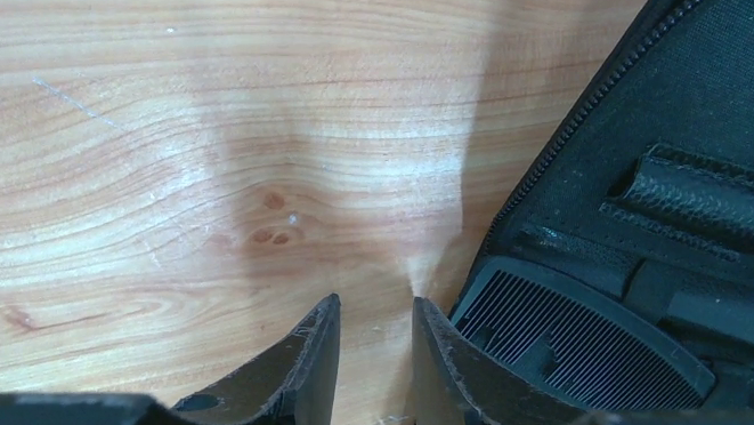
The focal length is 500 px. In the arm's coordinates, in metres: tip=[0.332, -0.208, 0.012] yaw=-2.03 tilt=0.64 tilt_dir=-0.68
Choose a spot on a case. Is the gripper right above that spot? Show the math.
Case: at (731, 73)
Spot straight below the gripper: (371, 302)
Offset right in the image ≈ 0.101 m
Offset up in the image ≈ 0.069 m
Image right, in the arm's axes = (cos(yaw), sin(yaw)) = (cos(-2.03), sin(-2.03)) = (-0.443, -0.896)
Image up, in the arm's axes = (-sin(yaw), cos(yaw)) = (0.896, -0.443)
Move = offset right * image right + offset up * image up = 0.101 * (-0.443, -0.896) + 0.069 * (0.896, -0.443) = (0.017, -0.121) m
Target = tip + move = (0.332, -0.208) + (0.017, -0.121) = (0.349, -0.329) m
Distance to move = sqrt(0.017^2 + (-0.121)^2) = 0.122 m
Lined up (within 0.02 m)? 0.122 >= 0.02, so no
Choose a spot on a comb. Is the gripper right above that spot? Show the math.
Comb: at (569, 343)
Spot straight below the gripper: (371, 302)
Offset right in the image ≈ 0.067 m
Offset up in the image ≈ -0.017 m
Image right, in the arm's axes = (cos(yaw), sin(yaw)) = (cos(-2.03), sin(-2.03)) = (-0.443, -0.896)
Image up, in the arm's axes = (-sin(yaw), cos(yaw)) = (0.896, -0.443)
Move = offset right * image right + offset up * image up = 0.067 * (-0.443, -0.896) + (-0.017) * (0.896, -0.443) = (-0.045, -0.053) m
Target = tip + move = (0.332, -0.208) + (-0.045, -0.053) = (0.287, -0.261) m
Distance to move = sqrt((-0.045)^2 + (-0.053)^2) = 0.070 m
Lined up (within 0.02 m)? 0.070 >= 0.02, so no
